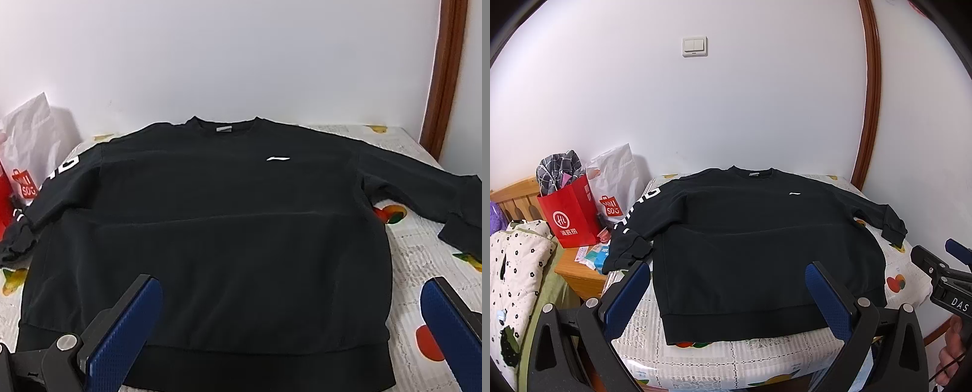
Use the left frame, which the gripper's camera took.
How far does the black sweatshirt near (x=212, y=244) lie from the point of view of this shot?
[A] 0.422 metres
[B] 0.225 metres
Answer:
A
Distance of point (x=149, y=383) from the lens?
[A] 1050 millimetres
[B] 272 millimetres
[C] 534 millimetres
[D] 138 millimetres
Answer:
B
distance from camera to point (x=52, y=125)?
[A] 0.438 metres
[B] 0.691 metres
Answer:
B
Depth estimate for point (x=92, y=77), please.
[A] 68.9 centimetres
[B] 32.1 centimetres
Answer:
A
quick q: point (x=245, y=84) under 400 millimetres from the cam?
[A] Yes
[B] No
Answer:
B
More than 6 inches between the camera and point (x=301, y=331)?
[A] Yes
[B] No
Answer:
A
